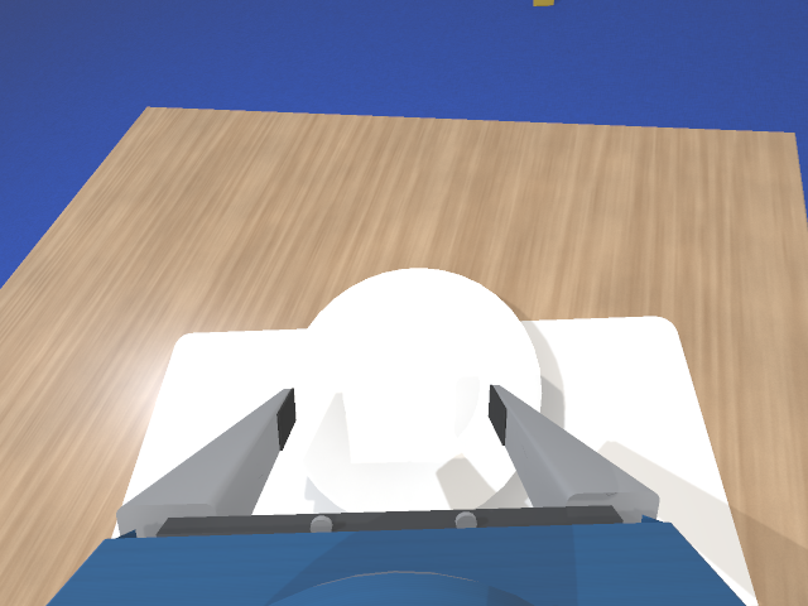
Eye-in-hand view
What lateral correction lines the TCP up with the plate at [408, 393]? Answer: right: 0.4 inches
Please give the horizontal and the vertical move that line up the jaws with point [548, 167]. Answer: right: 4.8 inches and up: 4.6 inches
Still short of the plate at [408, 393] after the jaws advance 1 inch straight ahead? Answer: yep
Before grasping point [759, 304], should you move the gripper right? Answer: yep
